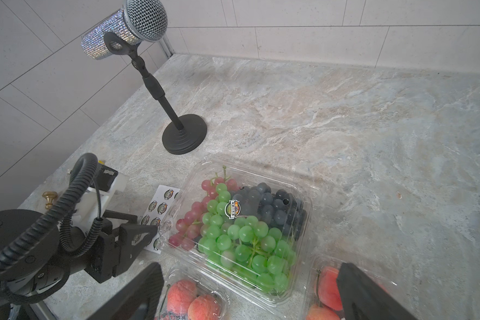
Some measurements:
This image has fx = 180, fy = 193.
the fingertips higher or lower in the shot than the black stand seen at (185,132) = lower
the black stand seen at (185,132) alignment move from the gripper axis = left 16.0 cm and down 4.4 cm
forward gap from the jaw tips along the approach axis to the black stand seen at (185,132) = 37.0 cm
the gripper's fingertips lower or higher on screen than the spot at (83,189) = lower
